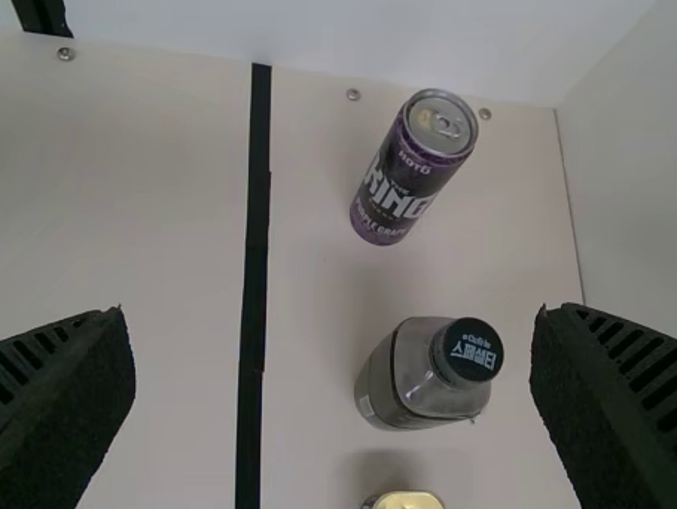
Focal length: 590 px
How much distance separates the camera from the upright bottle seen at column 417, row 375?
34.7 centimeters
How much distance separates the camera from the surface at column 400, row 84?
59.6 centimeters
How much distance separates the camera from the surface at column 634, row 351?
8.6 centimeters
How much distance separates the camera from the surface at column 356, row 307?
49.7 centimeters
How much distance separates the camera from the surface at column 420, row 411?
35.4 centimeters
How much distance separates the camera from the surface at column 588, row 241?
55.6 centimeters
